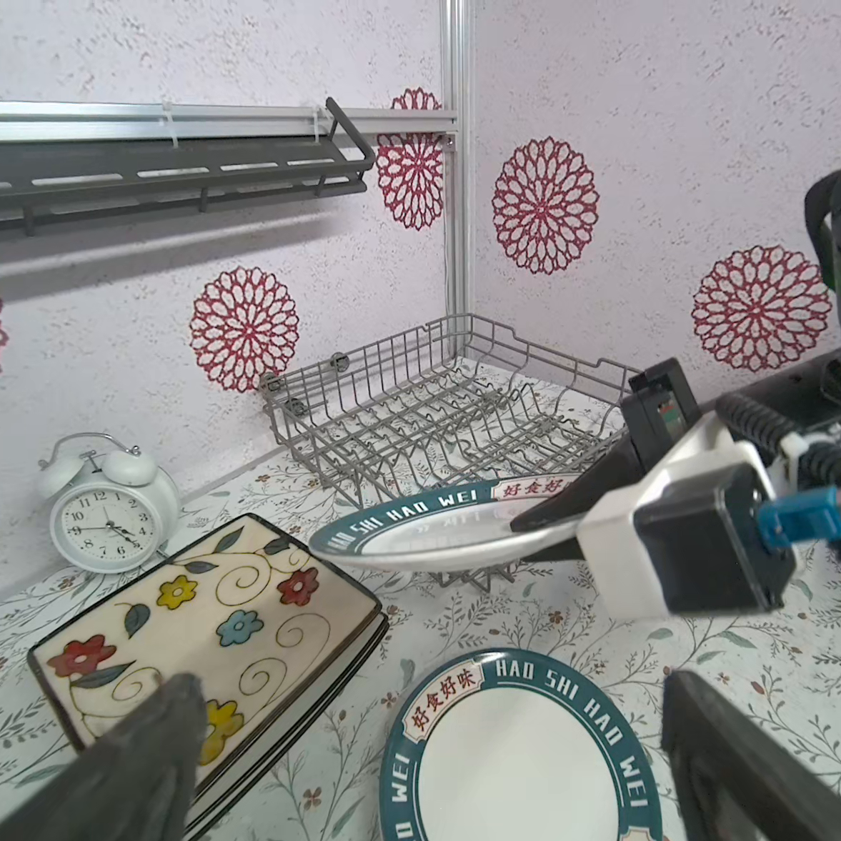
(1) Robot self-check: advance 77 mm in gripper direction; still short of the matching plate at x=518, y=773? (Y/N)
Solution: Y
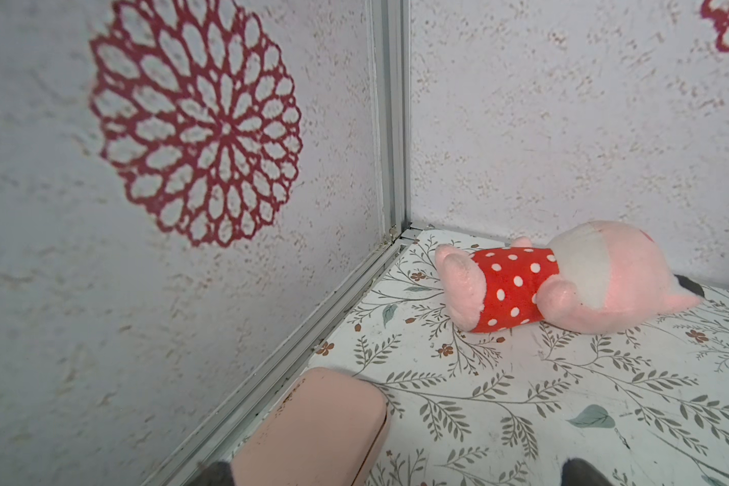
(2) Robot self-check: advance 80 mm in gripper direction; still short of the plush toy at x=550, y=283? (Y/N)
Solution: Y
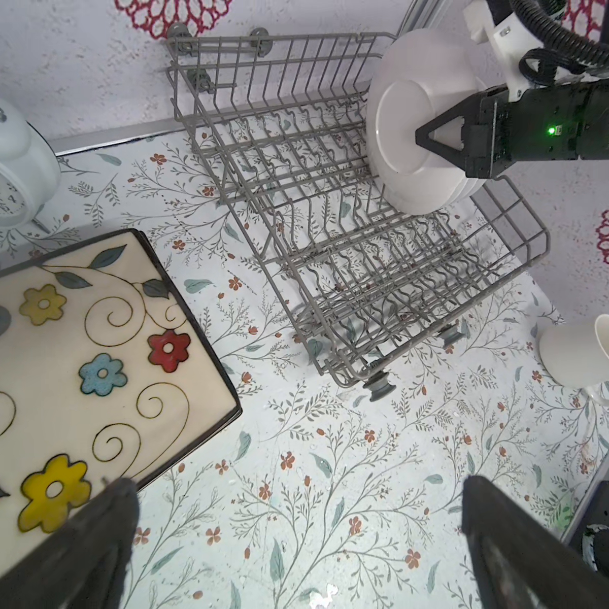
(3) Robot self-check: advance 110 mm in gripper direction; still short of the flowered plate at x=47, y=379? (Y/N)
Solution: Y
